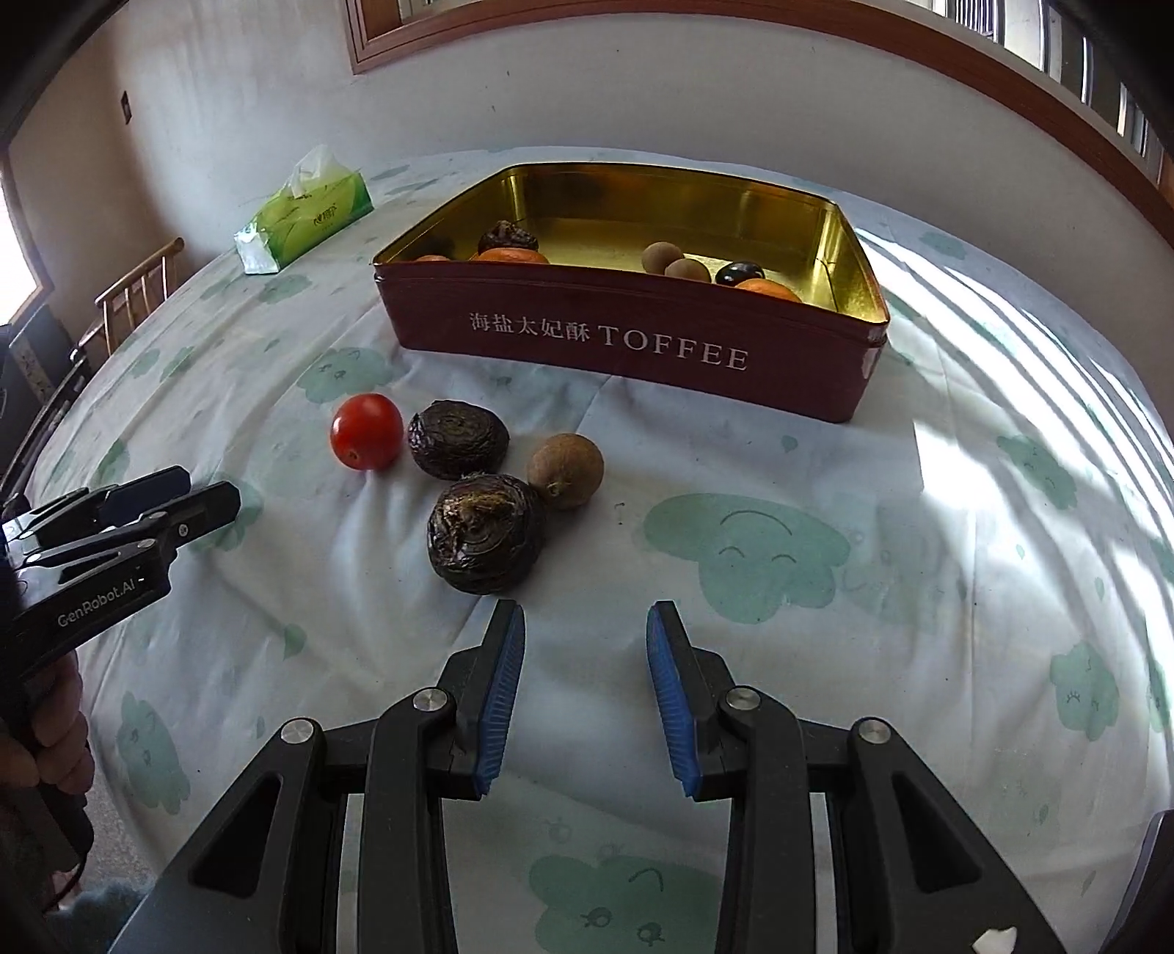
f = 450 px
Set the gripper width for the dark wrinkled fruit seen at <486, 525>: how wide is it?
3cm
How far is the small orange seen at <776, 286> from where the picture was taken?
18cm
